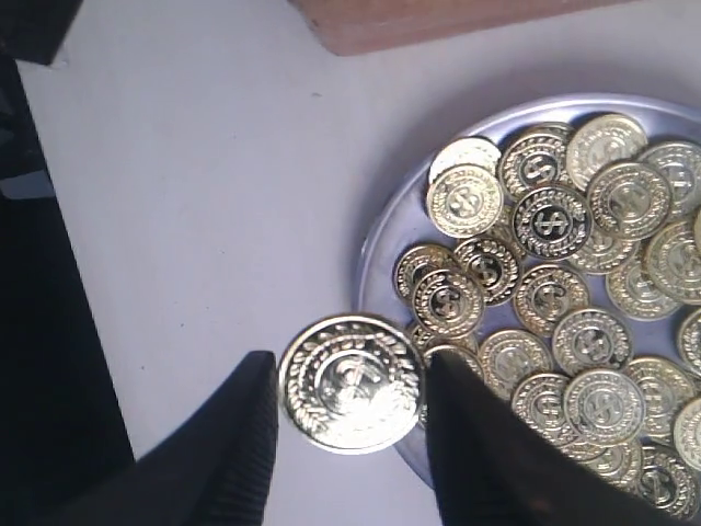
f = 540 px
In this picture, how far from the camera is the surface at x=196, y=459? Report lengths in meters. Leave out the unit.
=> 0.074
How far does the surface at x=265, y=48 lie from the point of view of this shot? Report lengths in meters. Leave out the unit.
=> 0.280
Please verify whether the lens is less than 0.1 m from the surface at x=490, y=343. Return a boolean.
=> False
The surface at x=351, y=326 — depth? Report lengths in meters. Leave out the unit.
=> 0.117
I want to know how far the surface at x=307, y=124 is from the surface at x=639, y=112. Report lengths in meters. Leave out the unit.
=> 0.152
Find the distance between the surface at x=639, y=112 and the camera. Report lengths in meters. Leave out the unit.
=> 0.230
